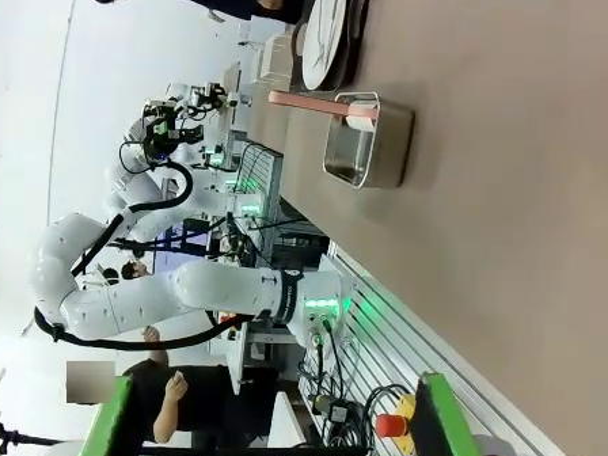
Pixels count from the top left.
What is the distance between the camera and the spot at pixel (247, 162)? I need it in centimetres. 285.5 cm
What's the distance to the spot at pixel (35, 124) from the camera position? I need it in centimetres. 384.5 cm
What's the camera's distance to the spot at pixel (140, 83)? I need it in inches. 158.9 in
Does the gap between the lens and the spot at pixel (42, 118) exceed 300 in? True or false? false
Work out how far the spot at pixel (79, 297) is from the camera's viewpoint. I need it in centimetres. 99.1 cm
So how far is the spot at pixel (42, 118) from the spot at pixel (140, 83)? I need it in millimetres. 934 mm
